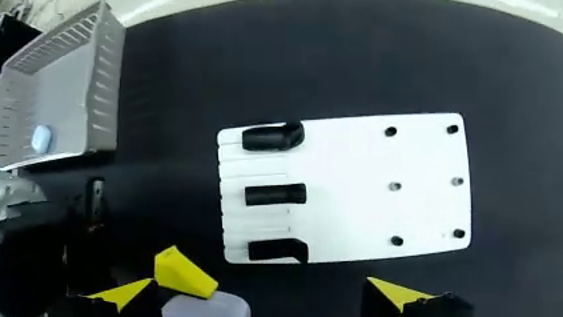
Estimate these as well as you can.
the white board located at (379, 184) width across: 0.16 m.
